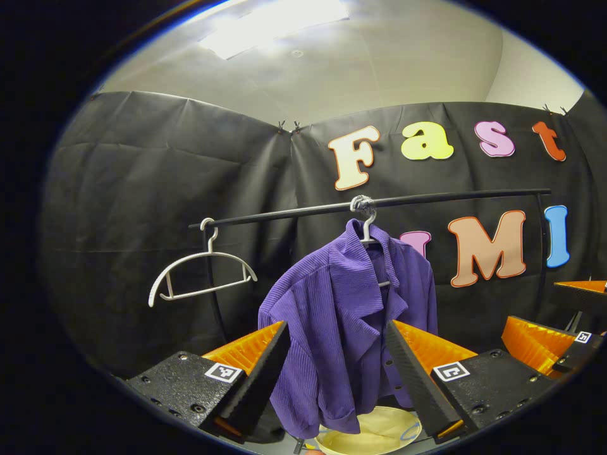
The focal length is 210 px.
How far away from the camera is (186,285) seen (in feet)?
1.906

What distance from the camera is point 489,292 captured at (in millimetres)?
471

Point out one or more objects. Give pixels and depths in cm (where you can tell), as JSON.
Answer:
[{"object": "purple ribbed shirt", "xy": [345, 322], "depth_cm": 25.6}, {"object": "black rail", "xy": [377, 205], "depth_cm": 33.6}, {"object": "empty white hanger", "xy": [203, 272]}, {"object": "cream round hamper", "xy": [377, 433]}]

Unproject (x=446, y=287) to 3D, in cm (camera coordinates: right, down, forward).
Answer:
(51.7, 25.5, 57.9)

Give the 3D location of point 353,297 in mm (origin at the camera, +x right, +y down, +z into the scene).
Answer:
(67, 112, 261)

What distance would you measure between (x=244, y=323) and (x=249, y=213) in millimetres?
503

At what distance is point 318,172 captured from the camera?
937 mm

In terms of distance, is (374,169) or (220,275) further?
(374,169)

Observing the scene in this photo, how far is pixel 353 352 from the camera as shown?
0.249 m

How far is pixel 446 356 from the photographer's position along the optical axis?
0.065 metres

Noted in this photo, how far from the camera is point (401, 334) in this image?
0.339ft

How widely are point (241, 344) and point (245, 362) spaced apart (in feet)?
0.068

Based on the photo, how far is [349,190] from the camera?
83.0cm

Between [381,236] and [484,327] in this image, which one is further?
[484,327]

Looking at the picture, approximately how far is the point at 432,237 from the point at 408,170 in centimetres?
30.7

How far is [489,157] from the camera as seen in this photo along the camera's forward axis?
0.471 metres

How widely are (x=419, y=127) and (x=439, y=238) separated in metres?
0.538

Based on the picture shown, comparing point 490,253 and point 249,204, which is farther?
point 249,204
